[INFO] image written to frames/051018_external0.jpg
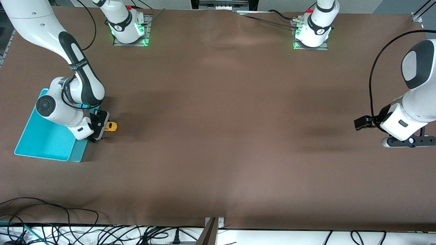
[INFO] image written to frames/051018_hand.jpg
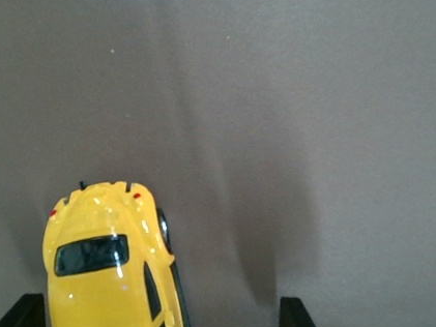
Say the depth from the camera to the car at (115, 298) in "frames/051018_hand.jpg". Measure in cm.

It's 12.3 cm away.

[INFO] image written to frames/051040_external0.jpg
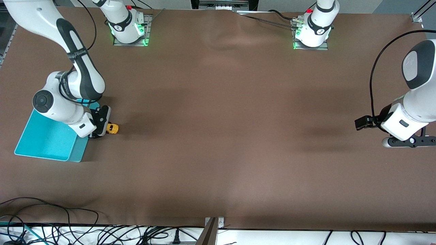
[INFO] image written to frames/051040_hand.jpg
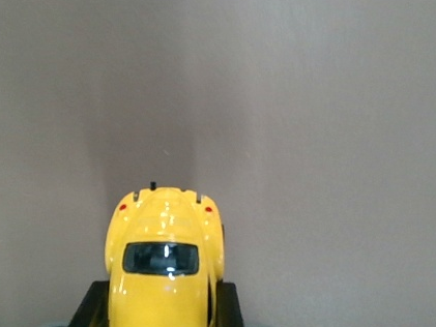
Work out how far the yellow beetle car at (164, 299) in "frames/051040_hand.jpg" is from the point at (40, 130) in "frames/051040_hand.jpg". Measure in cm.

Close to 13.2 cm.

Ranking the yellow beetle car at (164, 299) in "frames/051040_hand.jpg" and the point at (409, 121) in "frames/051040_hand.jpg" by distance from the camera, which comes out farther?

The point at (409, 121) in "frames/051040_hand.jpg" sits farther back.

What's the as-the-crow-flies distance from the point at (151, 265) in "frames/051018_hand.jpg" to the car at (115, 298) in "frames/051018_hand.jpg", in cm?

It comes to 1.6 cm.

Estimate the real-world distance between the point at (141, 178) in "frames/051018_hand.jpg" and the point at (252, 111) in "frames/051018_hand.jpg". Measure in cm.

Approximately 5.1 cm.

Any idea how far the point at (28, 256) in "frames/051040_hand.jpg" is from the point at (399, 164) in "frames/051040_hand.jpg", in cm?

Roughly 21.2 cm in a straight line.

